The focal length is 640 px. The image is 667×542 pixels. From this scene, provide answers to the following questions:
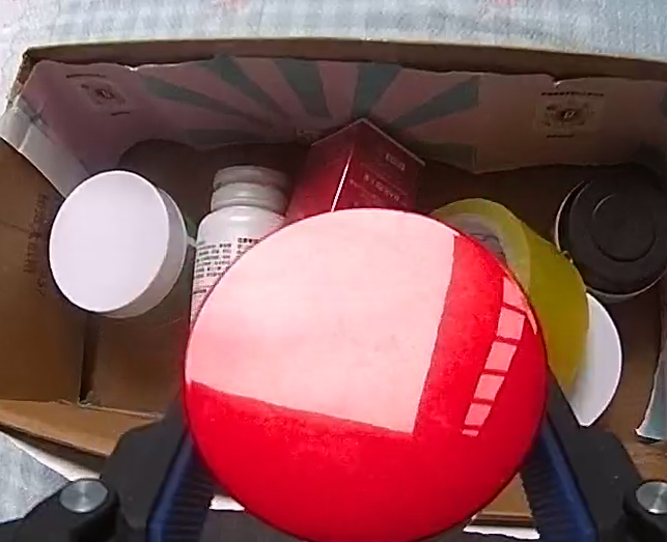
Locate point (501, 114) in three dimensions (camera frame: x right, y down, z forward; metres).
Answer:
(0.064, -0.060, 0.233)

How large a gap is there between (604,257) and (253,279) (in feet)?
0.582

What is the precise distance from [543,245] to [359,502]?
5.85 inches

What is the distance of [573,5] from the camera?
28.9 cm

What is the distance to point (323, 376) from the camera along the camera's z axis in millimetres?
90

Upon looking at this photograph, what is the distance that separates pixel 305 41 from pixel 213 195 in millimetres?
87

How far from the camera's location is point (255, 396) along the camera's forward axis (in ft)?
0.298

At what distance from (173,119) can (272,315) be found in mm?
216

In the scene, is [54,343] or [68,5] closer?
[54,343]

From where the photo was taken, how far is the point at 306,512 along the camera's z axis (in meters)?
0.086

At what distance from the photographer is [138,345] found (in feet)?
0.985

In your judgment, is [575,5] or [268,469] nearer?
[268,469]

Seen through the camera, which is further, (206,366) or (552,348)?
(552,348)

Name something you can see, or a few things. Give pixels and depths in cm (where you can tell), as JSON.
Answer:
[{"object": "red-lidded jar", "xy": [364, 377], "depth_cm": 8.9}, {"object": "dark jar", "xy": [618, 232], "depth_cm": 23.1}, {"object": "white bottle", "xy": [239, 232]}, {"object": "white round lid", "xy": [114, 258], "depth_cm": 26.2}]

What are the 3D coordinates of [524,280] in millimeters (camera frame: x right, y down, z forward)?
(62, 4, 200)

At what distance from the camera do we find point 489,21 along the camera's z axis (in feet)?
0.977

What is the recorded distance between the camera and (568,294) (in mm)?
210

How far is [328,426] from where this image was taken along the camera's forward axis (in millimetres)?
88
